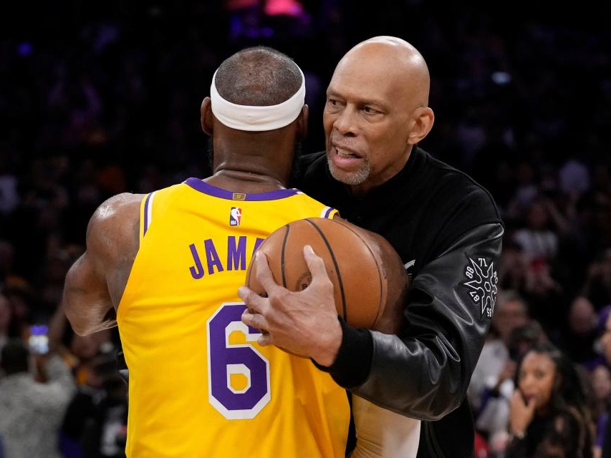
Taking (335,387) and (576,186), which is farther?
(576,186)

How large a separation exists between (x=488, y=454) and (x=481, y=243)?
15.1 ft

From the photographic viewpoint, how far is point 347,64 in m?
3.06

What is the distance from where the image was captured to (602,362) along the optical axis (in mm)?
8701

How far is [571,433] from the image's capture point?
581 cm

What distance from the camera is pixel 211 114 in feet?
10.1

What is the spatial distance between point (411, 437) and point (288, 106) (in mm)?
951

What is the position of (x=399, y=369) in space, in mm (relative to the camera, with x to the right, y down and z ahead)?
(216, 324, 2500)

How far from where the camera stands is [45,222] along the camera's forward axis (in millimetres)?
9980

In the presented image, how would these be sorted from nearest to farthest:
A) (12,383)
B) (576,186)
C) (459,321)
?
(459,321) → (12,383) → (576,186)

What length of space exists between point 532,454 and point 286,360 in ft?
11.4

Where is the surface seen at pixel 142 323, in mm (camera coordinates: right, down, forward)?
(-423, 247, 2835)

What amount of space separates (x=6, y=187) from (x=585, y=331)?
562 centimetres

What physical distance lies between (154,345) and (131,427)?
0.83ft

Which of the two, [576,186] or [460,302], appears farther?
[576,186]

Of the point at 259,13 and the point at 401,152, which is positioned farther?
the point at 259,13

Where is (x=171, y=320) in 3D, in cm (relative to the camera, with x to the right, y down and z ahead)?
(-34, 24, 280)

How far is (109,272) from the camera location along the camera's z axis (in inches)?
114

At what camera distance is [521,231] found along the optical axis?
34.5 ft

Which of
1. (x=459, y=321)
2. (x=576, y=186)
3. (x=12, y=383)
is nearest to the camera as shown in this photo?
(x=459, y=321)

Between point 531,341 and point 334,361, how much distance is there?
5.34 meters

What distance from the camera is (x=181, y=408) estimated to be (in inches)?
109

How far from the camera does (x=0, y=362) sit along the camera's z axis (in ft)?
25.0
